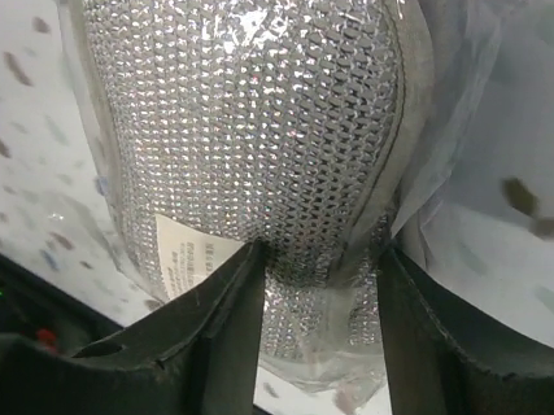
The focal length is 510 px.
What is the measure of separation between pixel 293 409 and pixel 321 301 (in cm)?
17.6

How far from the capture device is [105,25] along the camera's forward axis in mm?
129

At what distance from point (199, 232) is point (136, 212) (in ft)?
0.08

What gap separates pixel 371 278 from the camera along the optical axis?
0.14 meters

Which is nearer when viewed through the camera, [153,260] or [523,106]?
[523,106]

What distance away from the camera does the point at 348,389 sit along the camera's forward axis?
0.26 m

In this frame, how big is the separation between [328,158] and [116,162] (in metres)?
0.07

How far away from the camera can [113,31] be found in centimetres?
12.9

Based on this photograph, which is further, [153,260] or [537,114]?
[153,260]

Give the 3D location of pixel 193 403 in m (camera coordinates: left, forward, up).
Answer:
(0.011, 0.070, -0.026)

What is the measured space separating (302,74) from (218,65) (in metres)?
0.02

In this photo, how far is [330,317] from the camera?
6.11 inches

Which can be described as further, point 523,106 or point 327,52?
point 523,106

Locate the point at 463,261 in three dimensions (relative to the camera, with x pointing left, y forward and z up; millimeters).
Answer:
(-64, 171, -19)

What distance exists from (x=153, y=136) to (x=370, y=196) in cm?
6.0

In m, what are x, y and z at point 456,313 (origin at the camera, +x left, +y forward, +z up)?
(-0.032, 0.088, -0.019)

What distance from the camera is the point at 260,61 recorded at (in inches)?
4.49

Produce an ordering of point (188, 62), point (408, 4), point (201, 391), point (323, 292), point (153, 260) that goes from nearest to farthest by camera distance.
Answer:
1. point (201, 391)
2. point (408, 4)
3. point (188, 62)
4. point (323, 292)
5. point (153, 260)

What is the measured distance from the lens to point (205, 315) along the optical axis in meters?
0.09

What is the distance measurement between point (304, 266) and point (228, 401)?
57 millimetres

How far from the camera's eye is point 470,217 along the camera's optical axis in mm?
160

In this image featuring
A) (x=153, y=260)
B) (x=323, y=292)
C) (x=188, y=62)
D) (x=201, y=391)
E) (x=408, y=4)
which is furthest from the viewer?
(x=153, y=260)

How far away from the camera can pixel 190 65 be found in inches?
4.84
